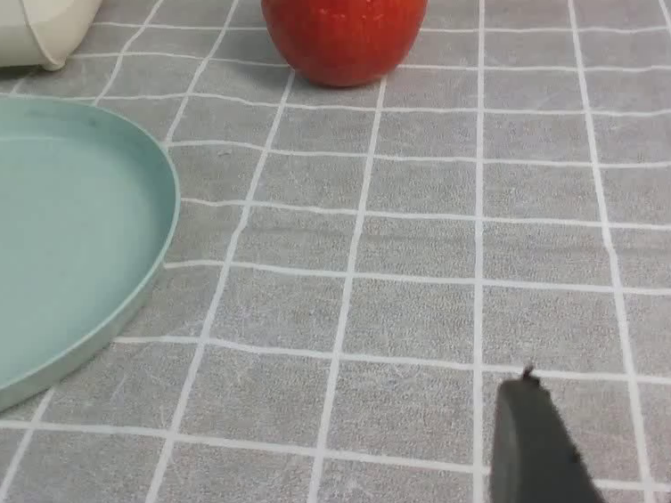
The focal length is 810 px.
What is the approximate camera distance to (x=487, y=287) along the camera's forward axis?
300 mm

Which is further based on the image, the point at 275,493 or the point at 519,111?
the point at 519,111

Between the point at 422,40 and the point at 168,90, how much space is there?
13.7 centimetres

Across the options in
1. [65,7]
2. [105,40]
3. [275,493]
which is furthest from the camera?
[105,40]

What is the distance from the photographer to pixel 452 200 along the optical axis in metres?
0.337

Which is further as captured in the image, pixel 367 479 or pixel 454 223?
pixel 454 223

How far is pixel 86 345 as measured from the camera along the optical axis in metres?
0.275

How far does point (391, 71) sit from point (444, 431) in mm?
216

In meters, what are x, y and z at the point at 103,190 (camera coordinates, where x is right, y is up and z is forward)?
(-0.100, 0.026, 0.346)

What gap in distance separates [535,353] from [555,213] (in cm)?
7.5

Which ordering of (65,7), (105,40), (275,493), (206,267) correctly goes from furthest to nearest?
1. (105,40)
2. (65,7)
3. (206,267)
4. (275,493)

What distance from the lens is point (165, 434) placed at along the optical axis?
0.260m

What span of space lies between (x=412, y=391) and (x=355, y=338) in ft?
0.096

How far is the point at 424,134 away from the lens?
0.371 metres

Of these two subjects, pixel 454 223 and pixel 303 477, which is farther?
pixel 454 223

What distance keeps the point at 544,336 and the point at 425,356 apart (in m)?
0.041

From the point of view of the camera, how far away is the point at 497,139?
0.366 metres

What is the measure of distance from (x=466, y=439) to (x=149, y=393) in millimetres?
105

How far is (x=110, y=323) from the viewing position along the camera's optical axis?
0.280m

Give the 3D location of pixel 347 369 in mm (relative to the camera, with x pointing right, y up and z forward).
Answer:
(4, -40, 275)

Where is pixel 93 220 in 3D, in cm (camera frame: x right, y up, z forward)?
(-10.1, 1.3, 33.3)

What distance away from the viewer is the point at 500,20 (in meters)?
0.443

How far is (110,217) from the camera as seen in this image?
1.092 ft
